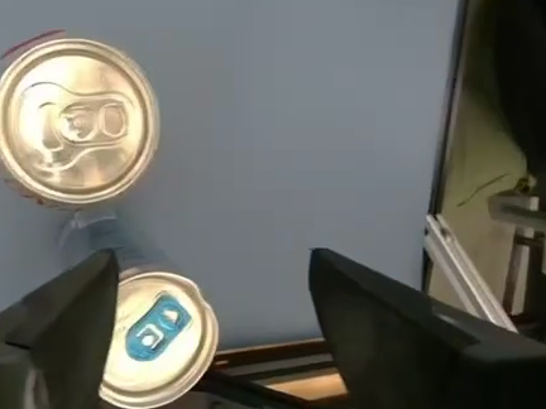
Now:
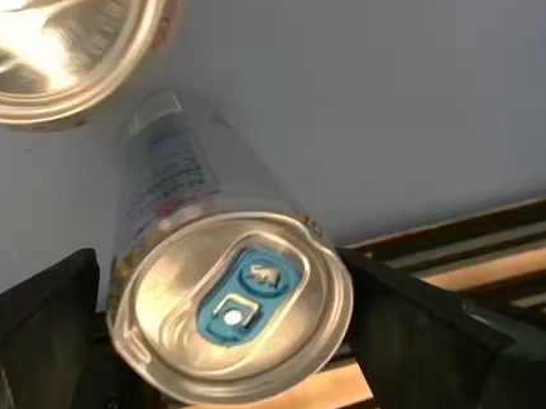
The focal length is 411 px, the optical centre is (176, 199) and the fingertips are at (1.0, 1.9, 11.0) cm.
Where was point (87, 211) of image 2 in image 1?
[10, 275]
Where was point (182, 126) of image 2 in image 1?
[116, 228]
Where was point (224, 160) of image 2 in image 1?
[146, 248]
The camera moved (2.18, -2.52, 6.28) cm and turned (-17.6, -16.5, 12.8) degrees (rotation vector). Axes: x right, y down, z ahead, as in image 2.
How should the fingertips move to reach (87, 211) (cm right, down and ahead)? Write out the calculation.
Match in image 1: (10, 275)
Lens distortion: small
With the camera's turn undone = (10, 275) rotated by (17.6, 16.5, -12.8) degrees = (143, 166)
Parallax in x = 143 - 87 = 56 px
Pixels from centre = 143 - 176 = -33 px
Depth = (focal length * move right - pixels from centre * move ahead) / parallax = (411 * 2.18 - (-33) * 6.28) / 56 = (895.98 - (-207.24)) / 56 = 1103.22 / 56 = 19.7 cm
Right of the camera = (x - centre x) * depth / focal length = (87 - 176) * 19.7 / 411 = -4.3 cm
Down from the camera = (y - centre y) * depth / focal length = (211 - 199) * 19.7 / 411 = 0.6 cm
From the fingertips = (right, down, depth) - fingertips = (-4.3, 0.6, 19.7) - (1.0, 1.9, 11.0) = (-5.3, -1.3, 8.7) cm
Between the fingers? no
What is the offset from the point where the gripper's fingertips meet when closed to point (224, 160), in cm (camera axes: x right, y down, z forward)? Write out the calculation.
Match in image 1: (146, 248)
Lens distortion: small
With the camera's turn undone = (146, 248) rotated by (17.6, 16.5, -12.8) degrees = (264, 112)
Parallax in y = 112 - 160 = -48 px
Pixels from centre = 112 - 199 = -87 px
Depth = (focal length * move down - pixels from centre * move ahead) / parallax = (411 * (-2.52) - (-87) * 6.28) / (-48) = (-1035.72 - (-546.36)) / (-48) = -489.36 / (-48) = 10.2 cm
Right of the camera = (x - centre x) * depth / focal length = (224 - 176) * 10.2 / 411 = 1.2 cm
Down from the camera = (y - centre y) * depth / focal length = (160 - 199) * 10.2 / 411 = -1.0 cm
From the fingertips = (right, down, depth) - fingertips = (1.2, -1.0, 10.2) - (1.0, 1.9, 11.0) = (0.2, -2.9, -0.8) cm
Between the fingers? no
